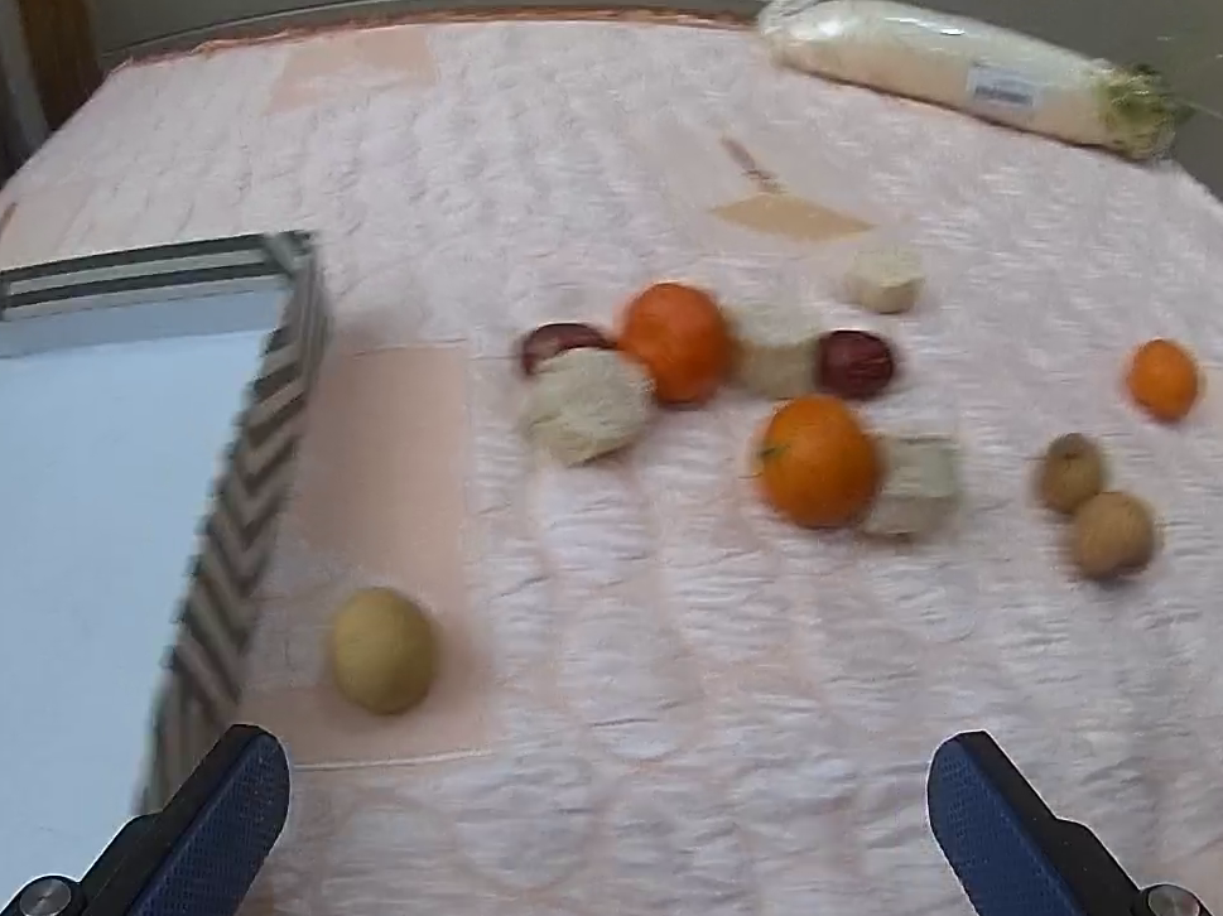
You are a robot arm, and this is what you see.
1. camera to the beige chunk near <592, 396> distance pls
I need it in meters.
Approximately 0.202 meters
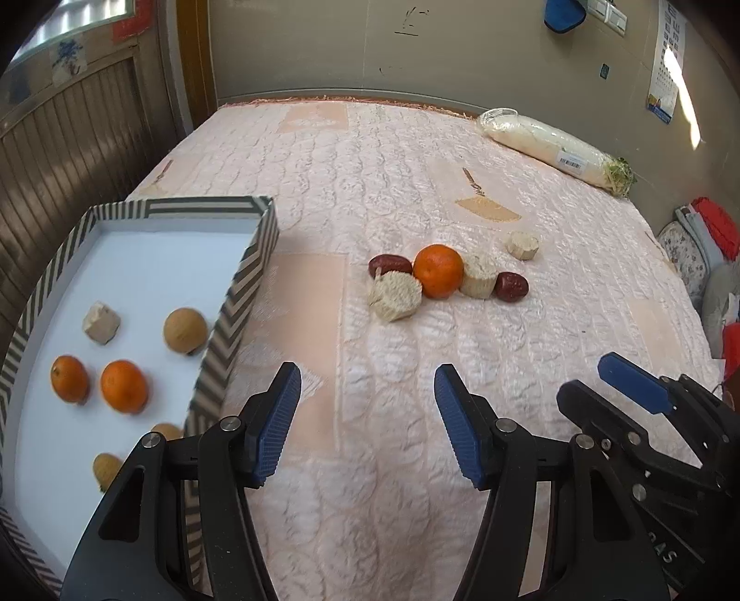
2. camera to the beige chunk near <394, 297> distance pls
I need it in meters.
Approximately 0.167 meters
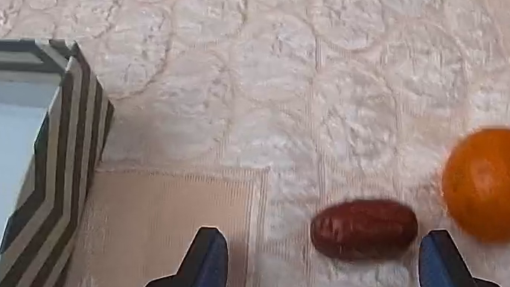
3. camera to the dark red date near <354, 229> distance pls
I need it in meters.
Approximately 0.115 meters
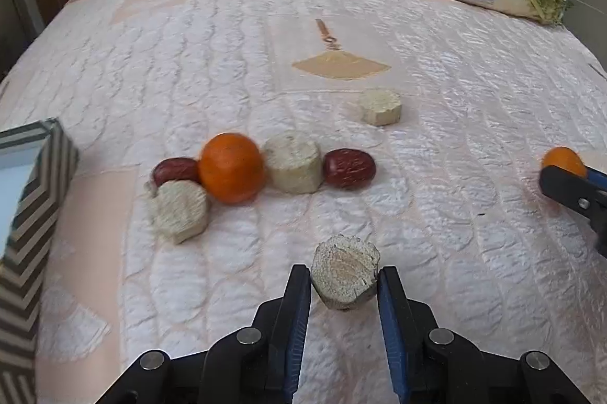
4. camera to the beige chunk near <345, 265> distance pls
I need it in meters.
Approximately 0.113 meters
